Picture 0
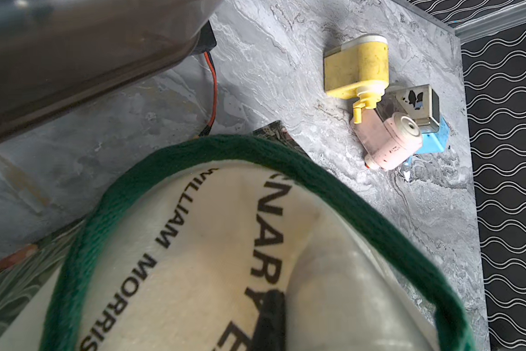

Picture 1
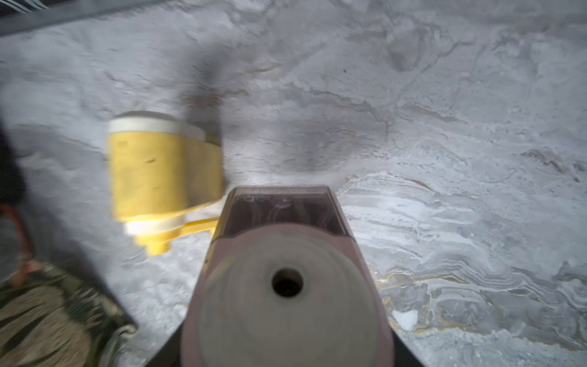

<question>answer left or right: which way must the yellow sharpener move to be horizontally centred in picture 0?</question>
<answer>left</answer>
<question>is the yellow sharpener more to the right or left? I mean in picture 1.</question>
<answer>left</answer>
